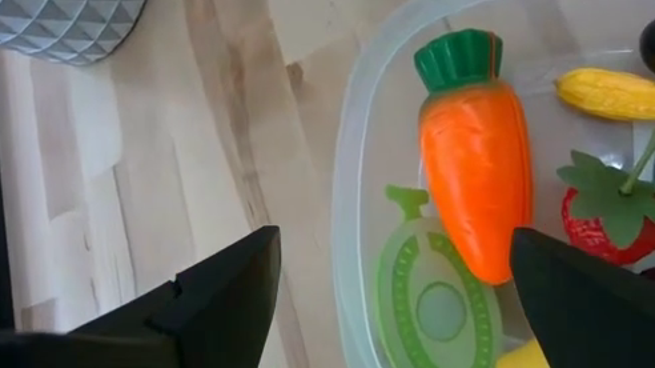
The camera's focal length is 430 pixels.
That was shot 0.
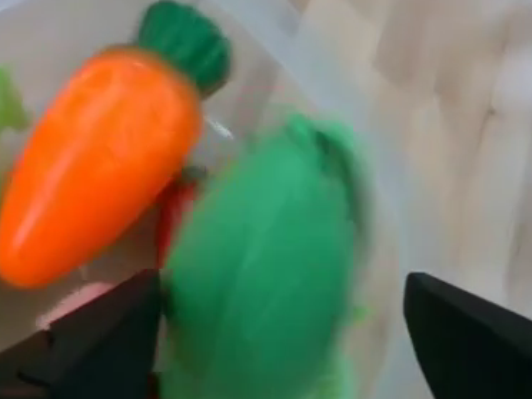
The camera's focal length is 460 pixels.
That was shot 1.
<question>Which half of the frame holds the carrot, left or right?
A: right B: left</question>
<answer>B: left</answer>
